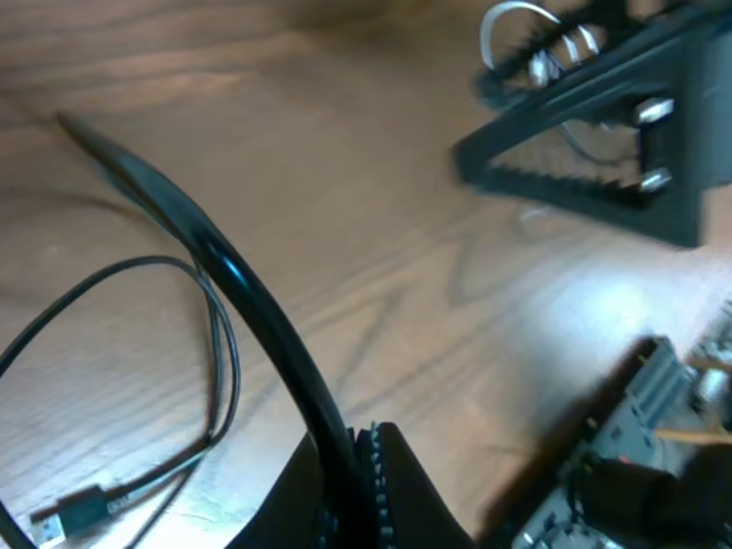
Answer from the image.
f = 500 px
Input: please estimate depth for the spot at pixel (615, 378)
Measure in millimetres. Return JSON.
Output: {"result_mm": 504}
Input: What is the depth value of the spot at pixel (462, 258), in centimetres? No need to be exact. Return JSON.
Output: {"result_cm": 41}
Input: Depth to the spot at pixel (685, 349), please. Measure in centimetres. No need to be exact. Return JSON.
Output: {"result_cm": 58}
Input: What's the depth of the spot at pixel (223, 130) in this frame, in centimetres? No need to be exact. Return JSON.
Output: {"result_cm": 31}
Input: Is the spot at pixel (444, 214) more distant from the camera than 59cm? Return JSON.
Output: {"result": false}
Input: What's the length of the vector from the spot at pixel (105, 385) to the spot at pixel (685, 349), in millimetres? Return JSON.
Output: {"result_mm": 605}
